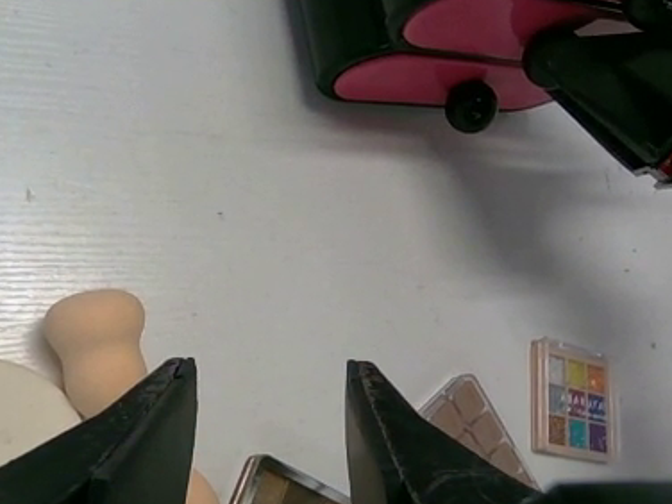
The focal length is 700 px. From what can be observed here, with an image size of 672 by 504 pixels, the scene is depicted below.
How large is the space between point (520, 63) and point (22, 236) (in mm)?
272

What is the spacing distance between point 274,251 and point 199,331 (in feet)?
0.198

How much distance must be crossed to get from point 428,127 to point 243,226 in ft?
0.503

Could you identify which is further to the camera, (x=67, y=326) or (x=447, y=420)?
(x=447, y=420)

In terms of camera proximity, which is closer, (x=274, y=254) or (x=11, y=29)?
(x=11, y=29)

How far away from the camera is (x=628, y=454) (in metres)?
0.475

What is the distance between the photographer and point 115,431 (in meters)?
0.097

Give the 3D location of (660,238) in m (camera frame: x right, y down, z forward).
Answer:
(0.253, -0.010, 0.563)

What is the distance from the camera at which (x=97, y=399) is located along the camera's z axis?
26.5cm

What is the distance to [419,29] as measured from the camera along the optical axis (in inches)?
13.24

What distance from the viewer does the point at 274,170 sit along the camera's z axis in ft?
1.218

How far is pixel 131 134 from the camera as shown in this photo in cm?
33.1

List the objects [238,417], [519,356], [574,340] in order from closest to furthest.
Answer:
[238,417]
[519,356]
[574,340]

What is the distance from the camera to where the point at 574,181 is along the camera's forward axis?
0.518 meters

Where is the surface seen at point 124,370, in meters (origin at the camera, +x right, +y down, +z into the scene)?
(-0.083, 0.046, 0.268)

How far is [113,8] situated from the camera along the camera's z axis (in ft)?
1.125

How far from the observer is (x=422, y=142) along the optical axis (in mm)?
441

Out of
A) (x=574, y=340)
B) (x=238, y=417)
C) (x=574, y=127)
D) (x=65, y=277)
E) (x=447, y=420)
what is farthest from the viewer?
(x=574, y=127)

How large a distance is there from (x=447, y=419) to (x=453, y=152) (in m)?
0.170

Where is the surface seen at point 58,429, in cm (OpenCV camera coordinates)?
(-10.9, 7.0, 26.5)

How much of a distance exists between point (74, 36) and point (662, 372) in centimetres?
45.0

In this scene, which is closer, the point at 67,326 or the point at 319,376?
the point at 67,326

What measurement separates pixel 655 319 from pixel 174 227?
378 mm
